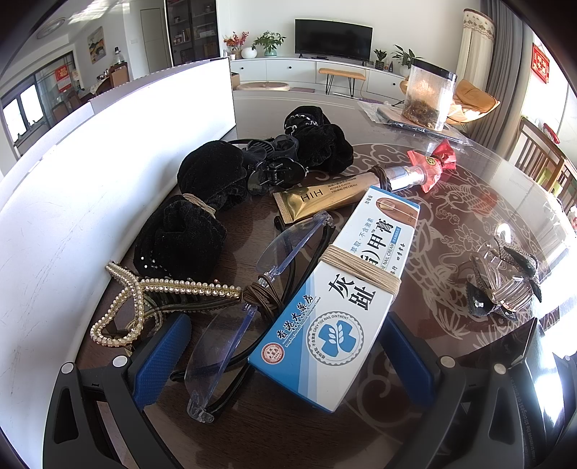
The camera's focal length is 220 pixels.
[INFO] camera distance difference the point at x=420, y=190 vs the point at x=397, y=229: 0.060 metres
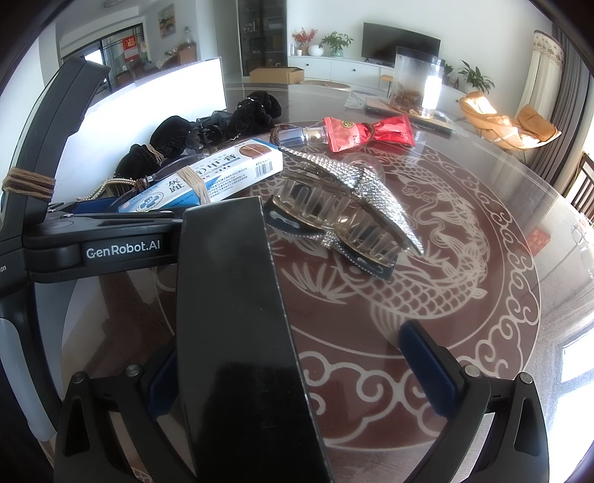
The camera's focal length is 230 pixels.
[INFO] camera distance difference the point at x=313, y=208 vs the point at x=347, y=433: 0.045 metres
